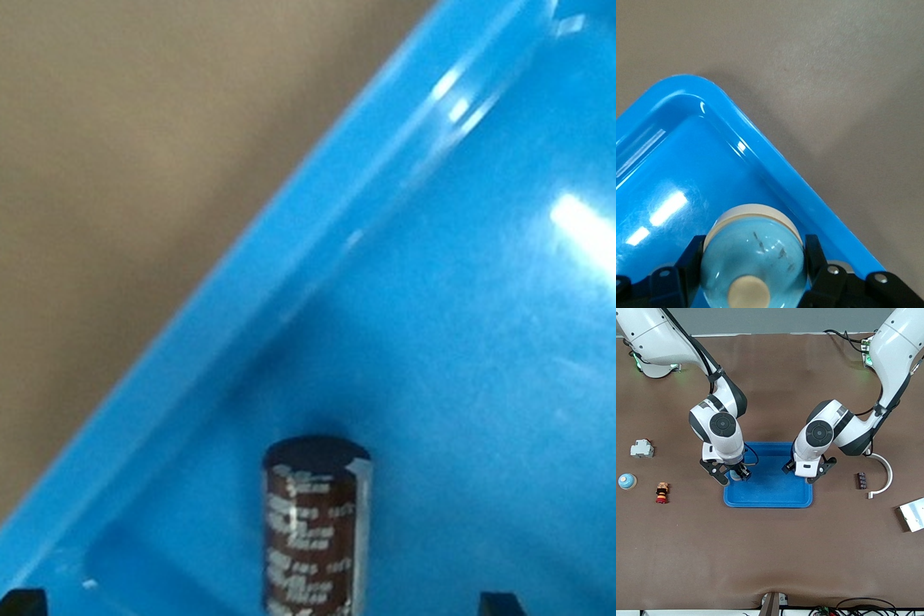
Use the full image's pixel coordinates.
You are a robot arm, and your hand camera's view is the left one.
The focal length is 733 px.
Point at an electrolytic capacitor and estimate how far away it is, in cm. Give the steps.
Position in the image: (317, 532)
Edge pixels: (264, 534), (368, 534)
Size in pixels = 368 - 264 = 104 px
True size: about 2.7 cm
Distance = focal length * true size / size in pixels = 733 * 2.7 / 104 = 19.0 cm
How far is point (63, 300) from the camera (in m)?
0.203
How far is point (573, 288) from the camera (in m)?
0.190
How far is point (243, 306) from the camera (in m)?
0.167
